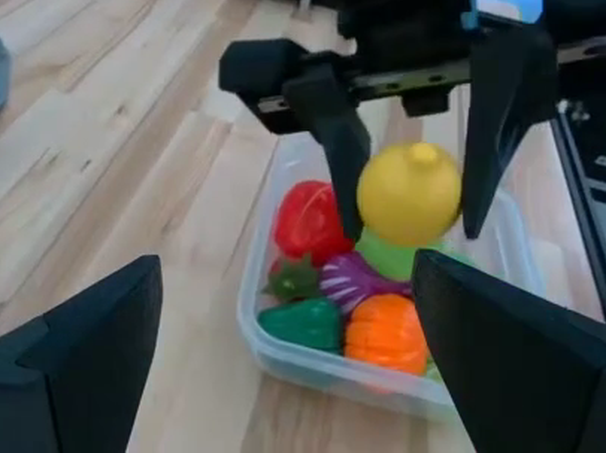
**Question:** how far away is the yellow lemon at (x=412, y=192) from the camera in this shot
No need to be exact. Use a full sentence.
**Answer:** By my estimate, the yellow lemon at (x=412, y=192) is 8 inches from the camera.

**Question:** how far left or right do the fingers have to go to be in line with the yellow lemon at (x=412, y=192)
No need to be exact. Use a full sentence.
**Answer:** The TCP must translate sideways to align with the yellow lemon at (x=412, y=192), by 2 inches right.

